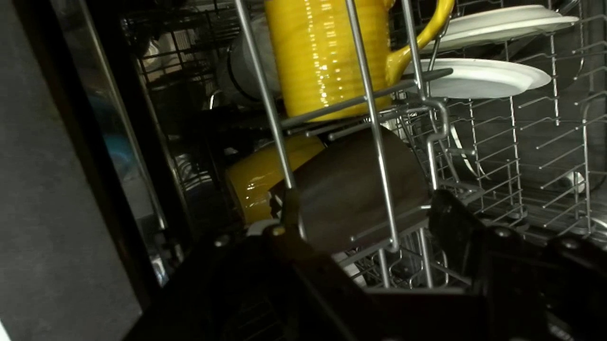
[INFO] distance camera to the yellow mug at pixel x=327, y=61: 21.9cm
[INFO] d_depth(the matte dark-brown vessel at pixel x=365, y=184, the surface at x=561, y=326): 13.8cm
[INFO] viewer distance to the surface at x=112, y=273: 12.5cm
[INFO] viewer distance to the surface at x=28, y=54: 10.8cm
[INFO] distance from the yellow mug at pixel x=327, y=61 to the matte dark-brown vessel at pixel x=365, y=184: 9.1cm
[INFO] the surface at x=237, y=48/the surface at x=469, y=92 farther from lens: the surface at x=469, y=92
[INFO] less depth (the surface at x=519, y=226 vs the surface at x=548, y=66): the surface at x=548, y=66
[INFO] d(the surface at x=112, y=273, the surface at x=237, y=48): 27.5cm
